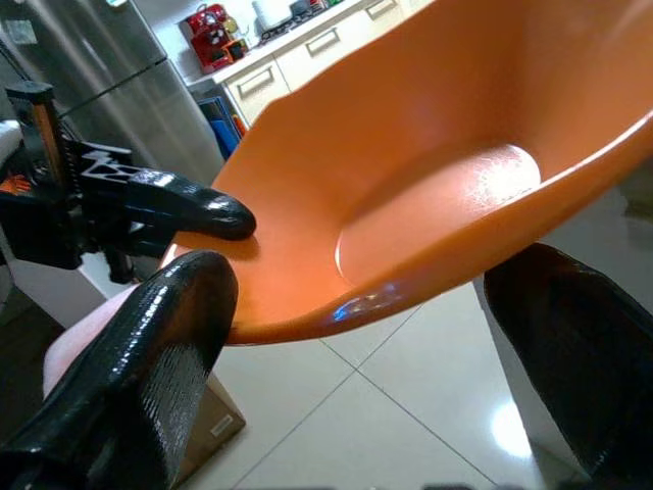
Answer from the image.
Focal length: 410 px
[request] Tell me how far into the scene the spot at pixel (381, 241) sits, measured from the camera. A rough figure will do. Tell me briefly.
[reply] Approximately 7 inches.
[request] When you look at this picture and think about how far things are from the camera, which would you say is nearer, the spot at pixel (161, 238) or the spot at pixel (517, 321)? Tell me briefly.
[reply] Should be the spot at pixel (517, 321).
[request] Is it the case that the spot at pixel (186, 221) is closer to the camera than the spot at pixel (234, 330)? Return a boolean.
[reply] False
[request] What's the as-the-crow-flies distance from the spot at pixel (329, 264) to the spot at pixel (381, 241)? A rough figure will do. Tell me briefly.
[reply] My estimate is 1 inch.
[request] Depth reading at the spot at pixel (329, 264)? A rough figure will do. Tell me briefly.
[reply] Around 7 inches.
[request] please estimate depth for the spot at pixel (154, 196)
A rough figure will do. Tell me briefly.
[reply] Around 7 inches.
